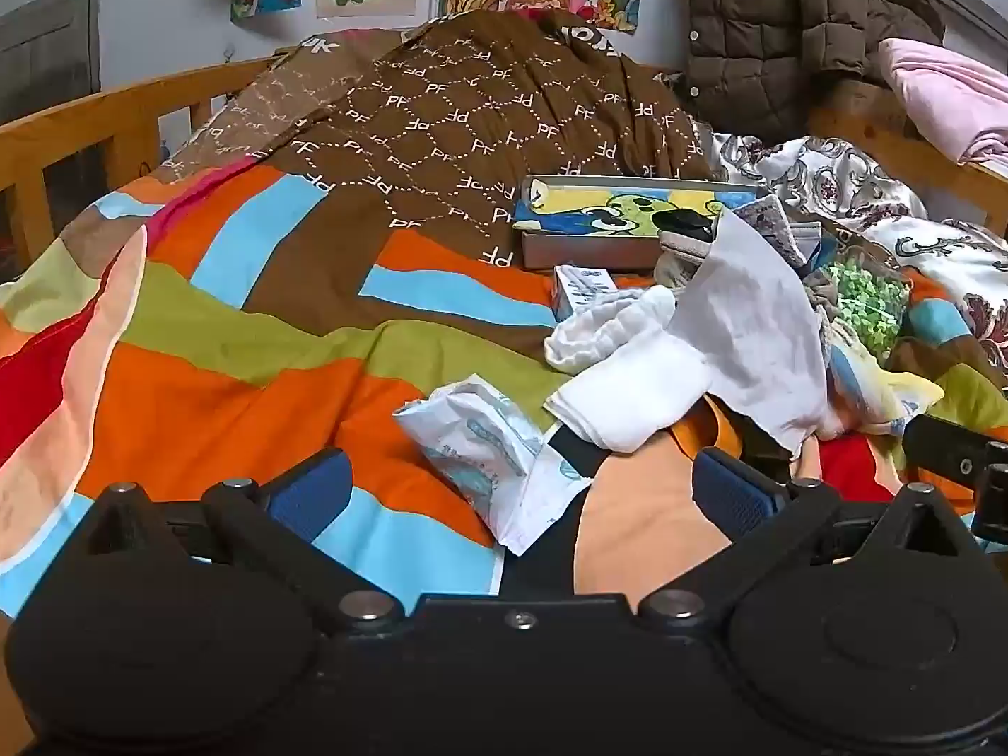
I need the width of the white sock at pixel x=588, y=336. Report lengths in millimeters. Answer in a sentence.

Measured across, the white sock at pixel x=588, y=336 comes to 34 mm.

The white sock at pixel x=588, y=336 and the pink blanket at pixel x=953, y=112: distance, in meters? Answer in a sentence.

A straight line from the white sock at pixel x=588, y=336 to the pink blanket at pixel x=953, y=112 would be 0.679 m long.

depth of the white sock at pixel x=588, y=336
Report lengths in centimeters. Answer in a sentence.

The depth of the white sock at pixel x=588, y=336 is 33.3 cm.

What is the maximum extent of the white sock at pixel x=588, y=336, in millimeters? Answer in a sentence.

The length of the white sock at pixel x=588, y=336 is about 88 mm.

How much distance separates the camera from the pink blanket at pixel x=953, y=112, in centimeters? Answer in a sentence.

The distance from the camera to the pink blanket at pixel x=953, y=112 is 52.1 cm.

